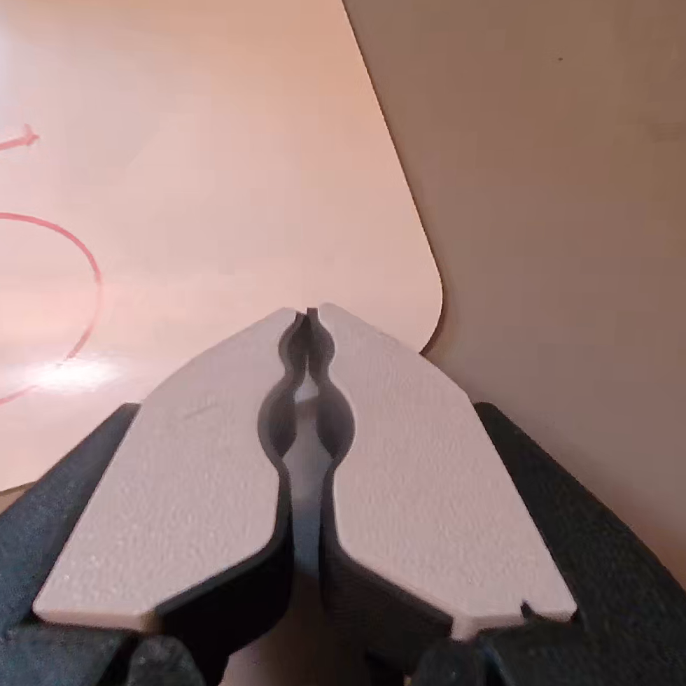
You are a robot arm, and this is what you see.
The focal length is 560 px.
Input: How much distance separates the camera from the spot at (423, 73)?
Options: 23 cm | 16 cm
Output: 16 cm
Input: How much further away from here is the spot at (486, 127) than the spot at (148, 582)?
Options: 5 cm | 9 cm | 2 cm
Output: 9 cm
Input: What's the distance from my viewpoint to the spot at (348, 568)?
Options: 19 cm | 12 cm | 4 cm | 7 cm
Output: 7 cm
Input: Estimate, in the real 3D scene, the distance from the spot at (486, 127) to the spot at (348, 568).
Options: 5 cm | 3 cm | 8 cm | 13 cm
Output: 13 cm
Input: Need depth of the spot at (430, 491) from the camera.
Options: 4 cm | 15 cm | 8 cm
Output: 8 cm
Input: Estimate how far the spot at (253, 201) lies from the spot at (148, 582) in the physical scene.
Options: 11 cm | 38 cm | 17 cm | 26 cm
Output: 11 cm
Input: Looking at this photo, what's the depth of the spot at (253, 201)?
Options: 27 cm | 5 cm | 9 cm | 16 cm
Output: 16 cm
